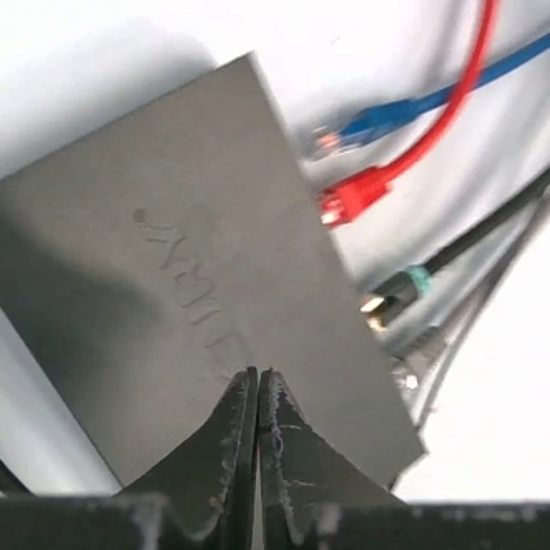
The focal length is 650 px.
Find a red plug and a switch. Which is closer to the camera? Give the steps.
Red plug: pixel (351, 201), depth ~ 22.0 cm
Switch: pixel (170, 275), depth ~ 19.2 cm
Compare the depths: 19.2 < 22.0
Answer: switch
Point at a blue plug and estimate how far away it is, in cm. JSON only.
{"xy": [364, 125], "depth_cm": 22.5}
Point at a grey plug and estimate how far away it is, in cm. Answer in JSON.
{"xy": [414, 351], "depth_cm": 24.6}
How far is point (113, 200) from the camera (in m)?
0.18
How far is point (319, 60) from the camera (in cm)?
22.6
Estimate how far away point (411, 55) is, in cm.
24.2
